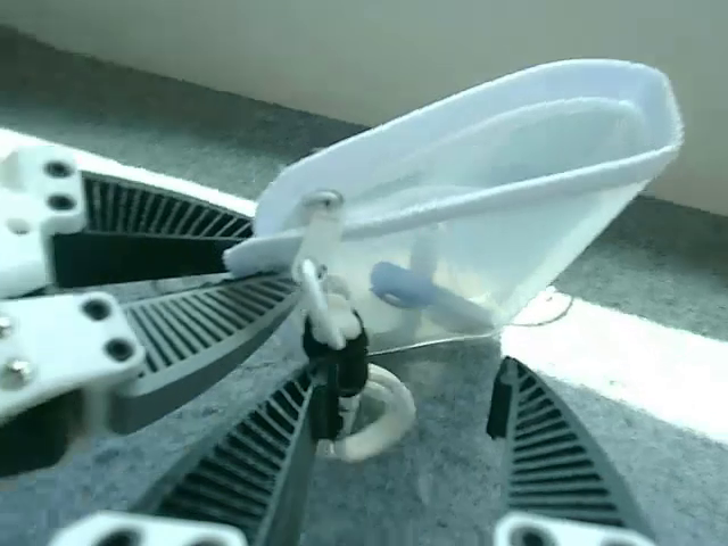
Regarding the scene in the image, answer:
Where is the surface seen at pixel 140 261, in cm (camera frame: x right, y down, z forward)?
(-6.4, -0.3, 13.8)

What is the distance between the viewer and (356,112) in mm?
530

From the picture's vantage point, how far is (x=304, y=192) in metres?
0.132

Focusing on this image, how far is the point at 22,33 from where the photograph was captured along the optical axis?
608 mm

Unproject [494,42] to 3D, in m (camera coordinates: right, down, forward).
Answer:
(0.100, -0.197, 0.439)

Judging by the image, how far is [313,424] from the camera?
0.365ft

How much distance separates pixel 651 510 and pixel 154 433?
0.262m

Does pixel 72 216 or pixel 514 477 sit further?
pixel 72 216

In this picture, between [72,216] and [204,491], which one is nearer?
[204,491]

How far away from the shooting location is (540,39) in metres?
0.425

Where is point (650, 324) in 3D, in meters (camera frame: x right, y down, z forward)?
(0.192, 0.036, 0.362)

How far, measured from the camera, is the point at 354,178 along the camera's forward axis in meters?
0.134

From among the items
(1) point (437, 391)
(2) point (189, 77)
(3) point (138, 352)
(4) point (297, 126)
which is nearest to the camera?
(3) point (138, 352)

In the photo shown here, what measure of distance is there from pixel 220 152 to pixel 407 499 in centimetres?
35.1

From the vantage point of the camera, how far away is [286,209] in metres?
0.133

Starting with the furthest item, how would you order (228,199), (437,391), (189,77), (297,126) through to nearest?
(189,77), (297,126), (228,199), (437,391)

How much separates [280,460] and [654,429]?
0.280 m

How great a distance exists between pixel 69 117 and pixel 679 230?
1.880ft

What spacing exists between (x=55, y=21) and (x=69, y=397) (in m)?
0.651

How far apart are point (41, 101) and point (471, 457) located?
53.0 cm

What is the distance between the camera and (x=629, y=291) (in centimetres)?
38.5

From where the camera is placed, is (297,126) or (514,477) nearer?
(514,477)

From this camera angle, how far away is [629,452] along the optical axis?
0.289 meters
